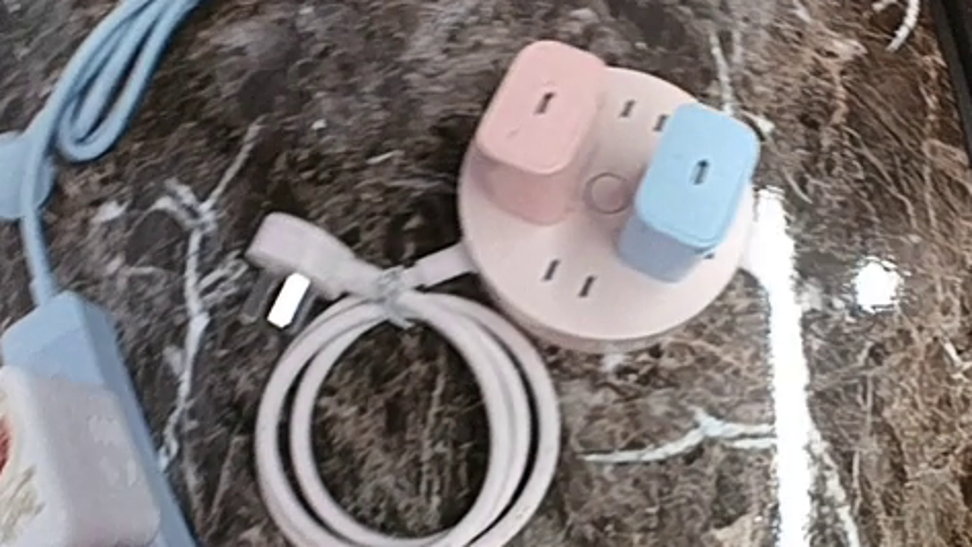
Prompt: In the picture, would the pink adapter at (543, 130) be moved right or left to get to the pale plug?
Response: left

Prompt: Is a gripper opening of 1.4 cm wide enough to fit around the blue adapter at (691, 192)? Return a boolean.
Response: false

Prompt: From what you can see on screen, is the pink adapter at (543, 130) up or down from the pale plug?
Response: up

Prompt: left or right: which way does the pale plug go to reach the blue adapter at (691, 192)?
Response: right

